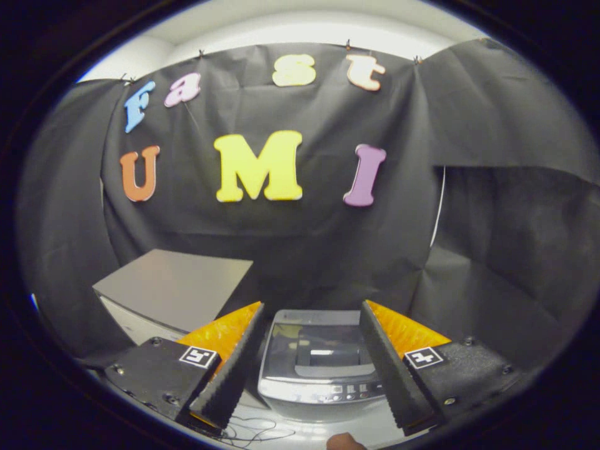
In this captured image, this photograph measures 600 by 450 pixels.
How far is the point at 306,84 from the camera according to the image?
0.590m

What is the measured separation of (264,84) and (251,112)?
164 millimetres

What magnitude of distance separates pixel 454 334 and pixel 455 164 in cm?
76.6

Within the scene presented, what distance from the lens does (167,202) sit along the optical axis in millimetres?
718

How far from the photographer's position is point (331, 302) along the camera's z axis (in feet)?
2.853

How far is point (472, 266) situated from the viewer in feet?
1.758

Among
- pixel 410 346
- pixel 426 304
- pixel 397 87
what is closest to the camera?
pixel 410 346

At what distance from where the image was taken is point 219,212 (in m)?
0.728

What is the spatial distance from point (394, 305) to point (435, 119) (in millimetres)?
989

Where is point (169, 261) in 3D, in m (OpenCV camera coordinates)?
(-0.431, 0.133, 0.547)

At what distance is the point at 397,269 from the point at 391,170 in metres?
0.478

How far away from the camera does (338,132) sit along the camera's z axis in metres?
0.648

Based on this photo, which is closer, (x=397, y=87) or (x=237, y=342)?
(x=237, y=342)

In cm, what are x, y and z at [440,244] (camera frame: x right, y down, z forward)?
(61.1, 9.5, 72.3)

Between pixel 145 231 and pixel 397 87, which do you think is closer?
pixel 397 87

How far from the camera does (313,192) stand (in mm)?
710

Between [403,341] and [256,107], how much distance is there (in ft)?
2.680

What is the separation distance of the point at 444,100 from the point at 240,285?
1.083m

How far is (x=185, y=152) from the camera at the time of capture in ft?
2.163

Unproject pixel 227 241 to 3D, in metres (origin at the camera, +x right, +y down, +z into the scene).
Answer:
(-0.294, 0.075, 0.771)

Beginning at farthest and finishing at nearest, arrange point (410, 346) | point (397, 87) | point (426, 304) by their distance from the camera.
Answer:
1. point (426, 304)
2. point (397, 87)
3. point (410, 346)

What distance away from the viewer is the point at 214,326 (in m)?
0.103

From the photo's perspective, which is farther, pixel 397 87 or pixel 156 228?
pixel 156 228
